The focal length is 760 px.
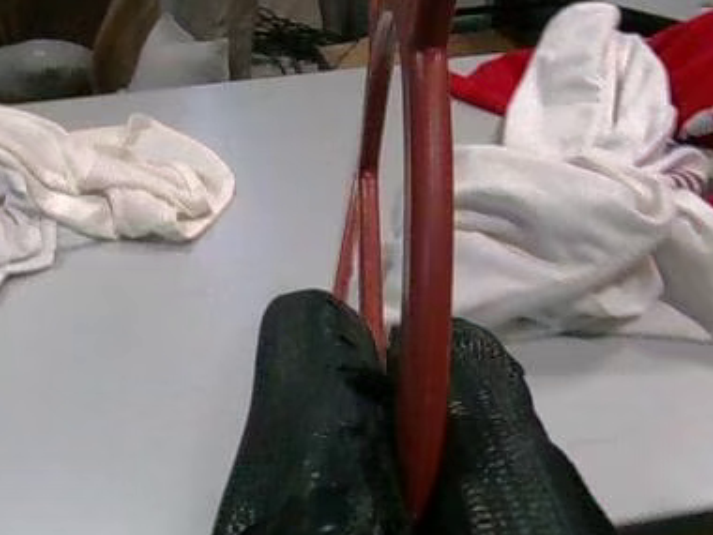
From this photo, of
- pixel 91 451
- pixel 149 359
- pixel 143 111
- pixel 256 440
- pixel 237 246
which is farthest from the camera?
pixel 143 111

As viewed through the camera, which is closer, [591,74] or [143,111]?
[591,74]

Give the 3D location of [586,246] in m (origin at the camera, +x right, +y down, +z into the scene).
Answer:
(0.100, -0.009, 0.340)

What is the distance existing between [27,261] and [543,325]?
30.7 cm

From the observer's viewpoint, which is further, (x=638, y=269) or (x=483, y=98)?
(x=483, y=98)

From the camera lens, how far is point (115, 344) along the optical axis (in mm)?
383

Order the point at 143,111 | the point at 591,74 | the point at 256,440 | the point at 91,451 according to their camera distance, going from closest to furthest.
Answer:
the point at 256,440 → the point at 91,451 → the point at 591,74 → the point at 143,111

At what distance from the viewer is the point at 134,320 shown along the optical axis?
0.402m

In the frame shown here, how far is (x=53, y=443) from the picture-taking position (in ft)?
1.039

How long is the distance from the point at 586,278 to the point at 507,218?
0.044 metres

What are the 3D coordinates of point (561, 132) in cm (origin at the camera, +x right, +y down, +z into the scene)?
(14.7, -9.7, 56.0)

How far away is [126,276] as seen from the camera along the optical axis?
0.447 metres

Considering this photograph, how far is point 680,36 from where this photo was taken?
0.608 meters

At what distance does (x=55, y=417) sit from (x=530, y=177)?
237mm

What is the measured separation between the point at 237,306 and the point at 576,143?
269 millimetres

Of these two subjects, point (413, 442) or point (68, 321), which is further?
point (68, 321)

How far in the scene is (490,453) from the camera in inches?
2.51

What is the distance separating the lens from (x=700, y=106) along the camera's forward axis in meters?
0.531

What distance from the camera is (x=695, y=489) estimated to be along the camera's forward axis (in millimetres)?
282

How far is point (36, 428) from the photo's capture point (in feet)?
1.069

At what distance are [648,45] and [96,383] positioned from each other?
1.626ft

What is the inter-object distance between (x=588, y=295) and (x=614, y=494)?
0.319ft

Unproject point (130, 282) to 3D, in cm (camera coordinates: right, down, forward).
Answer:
(-13.3, 0.9, 44.2)
